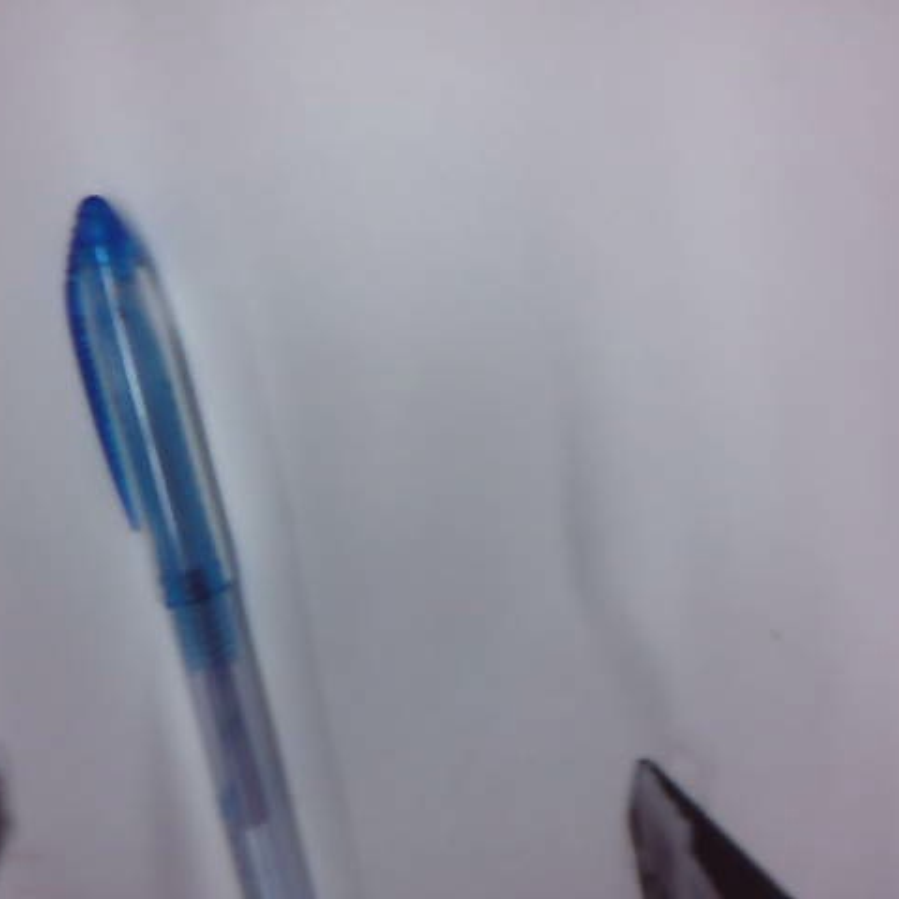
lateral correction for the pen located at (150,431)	left
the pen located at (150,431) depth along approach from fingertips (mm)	64
